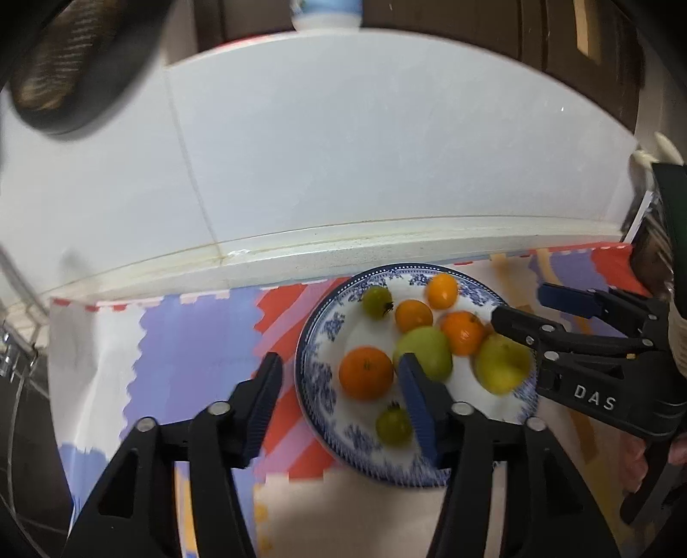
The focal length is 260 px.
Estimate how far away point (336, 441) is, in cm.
16.5
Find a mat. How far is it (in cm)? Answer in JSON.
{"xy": [180, 343], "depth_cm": 23.5}
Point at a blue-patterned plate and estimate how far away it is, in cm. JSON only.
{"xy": [320, 343], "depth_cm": 22.4}
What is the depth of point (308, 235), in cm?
26.0
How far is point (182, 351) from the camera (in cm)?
23.0
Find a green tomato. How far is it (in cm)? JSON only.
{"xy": [376, 301], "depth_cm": 23.9}
